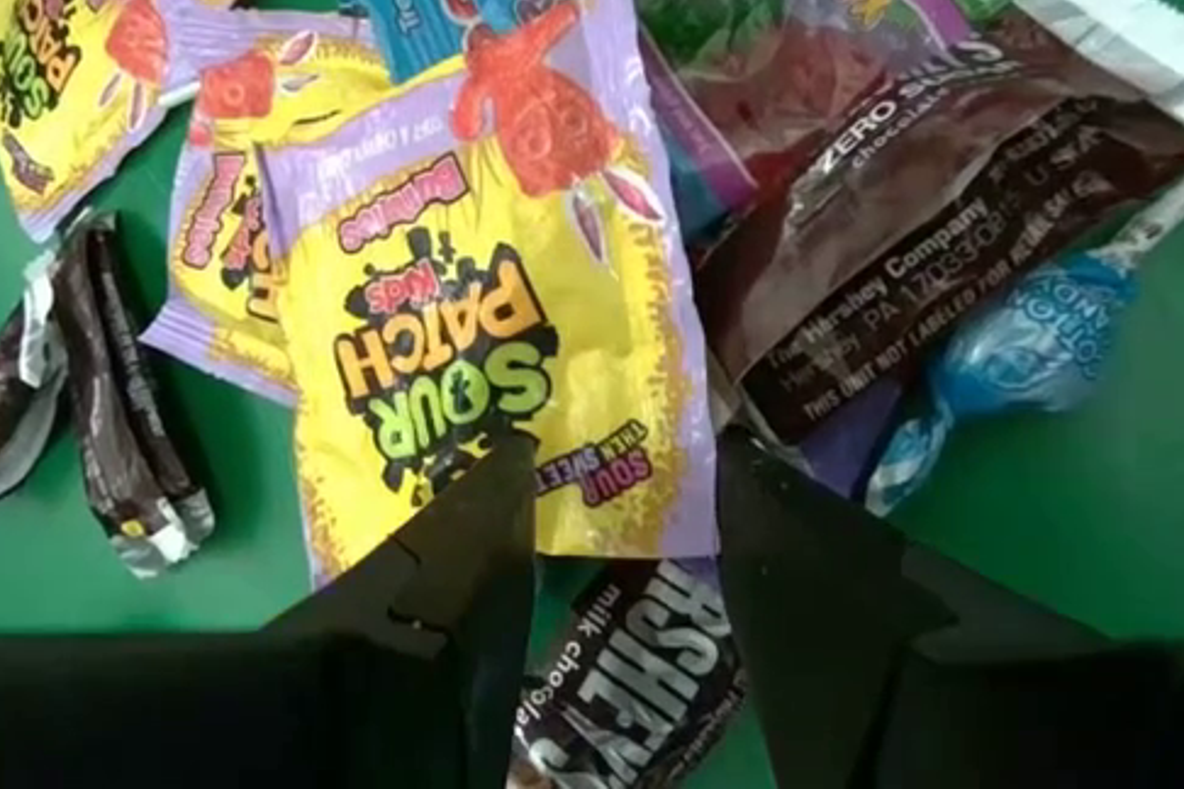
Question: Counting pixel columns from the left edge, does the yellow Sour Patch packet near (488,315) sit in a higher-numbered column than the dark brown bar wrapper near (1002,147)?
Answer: no

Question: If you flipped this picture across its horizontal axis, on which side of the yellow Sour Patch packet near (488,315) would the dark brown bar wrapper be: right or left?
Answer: right

